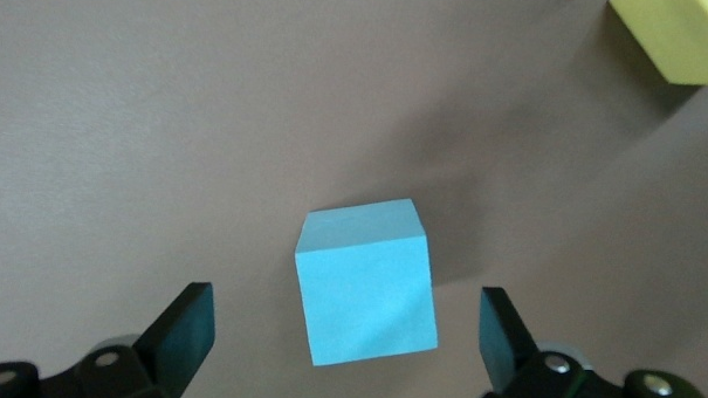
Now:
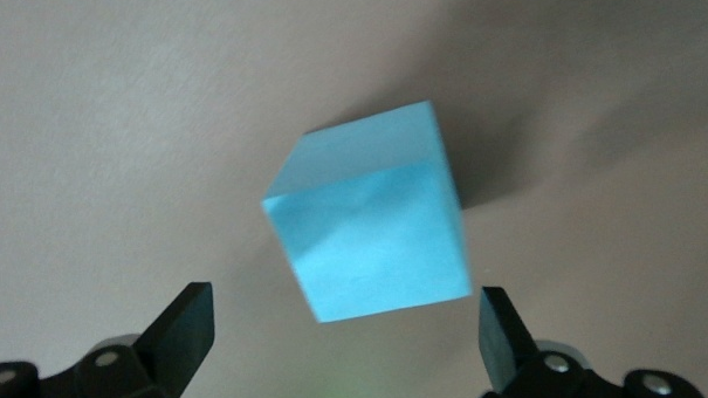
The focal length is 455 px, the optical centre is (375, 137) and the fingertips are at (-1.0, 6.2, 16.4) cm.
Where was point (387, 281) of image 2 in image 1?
[375, 331]
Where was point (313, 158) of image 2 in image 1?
[325, 229]
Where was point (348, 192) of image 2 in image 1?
[361, 255]
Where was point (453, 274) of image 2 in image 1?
[427, 329]
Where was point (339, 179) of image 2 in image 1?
[356, 244]
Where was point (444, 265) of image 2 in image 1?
[421, 320]
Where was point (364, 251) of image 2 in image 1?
[363, 304]
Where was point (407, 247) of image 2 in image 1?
[396, 303]
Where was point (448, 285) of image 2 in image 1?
[422, 337]
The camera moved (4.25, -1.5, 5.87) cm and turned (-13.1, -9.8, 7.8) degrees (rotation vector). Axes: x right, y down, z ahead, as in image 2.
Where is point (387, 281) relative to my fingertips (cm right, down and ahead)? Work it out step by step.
Same point in image 1: (375, 331)
Lens distortion: small
Corrected for the turn = (375, 331) rotated by (13.1, 9.8, -7.8) degrees = (469, 213)
Disparity in x = 469 - 387 = 82 px
Pixels from centre = 469 - 375 = 94 px
Depth = (focal length × move right - pixels from centre × move ahead) / disparity = (455 × 4.25 - 94 × 5.87) / 82 = (1933.75 - 551.78) / 82 = 1381.97 / 82 = 16.9 cm
Right of the camera = (x - centre x) × depth / focal length = (387 - 375) × 16.9 / 455 = 0.4 cm
Down from the camera = (y - centre y) × depth / focal length = (281 - 137) × 16.9 / 455 = 5.3 cm
From the fingertips = (right, down, depth) - fingertips = (0.4, 5.3, 16.9) - (-1.0, 6.2, 16.4) = (1.4, -0.9, 0.5) cm
Would the fingertips close on that exact spot? yes
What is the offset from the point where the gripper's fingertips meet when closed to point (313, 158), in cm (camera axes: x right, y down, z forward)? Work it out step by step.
Same point in image 1: (325, 229)
Lens distortion: small
Corrected for the turn = (325, 229) rotated by (13.1, 9.8, -7.8) degrees = (409, 124)
Disparity in x = 409 - 313 = 96 px
Pixels from centre = 409 - 375 = 34 px
Depth = (focal length × move right - pixels from centre × move ahead) / disparity = (455 × 4.25 - 34 × 5.87) / 96 = (1933.75 - 199.58) / 96 = 1734.17 / 96 = 18.1 cm
Right of the camera = (x - centre x) × depth / focal length = (313 - 375) × 18.1 / 455 = -2.5 cm
Down from the camera = (y - centre y) × depth / focal length = (158 - 137) × 18.1 / 455 = 0.8 cm
From the fingertips = (right, down, depth) - fingertips = (-2.5, 0.8, 18.1) - (-1.0, 6.2, 16.4) = (-1.5, -5.4, 1.7) cm
Would the fingertips close on that exact spot? no
